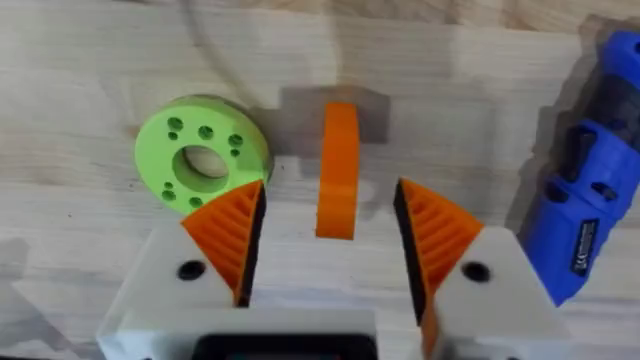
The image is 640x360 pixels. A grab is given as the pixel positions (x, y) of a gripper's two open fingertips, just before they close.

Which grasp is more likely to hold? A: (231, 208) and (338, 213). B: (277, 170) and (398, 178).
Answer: B

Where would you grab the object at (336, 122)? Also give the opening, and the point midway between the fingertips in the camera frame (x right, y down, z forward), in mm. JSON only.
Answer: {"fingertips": [[299, 170], [376, 178]], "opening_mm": 42, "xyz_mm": [7, 0, 198]}

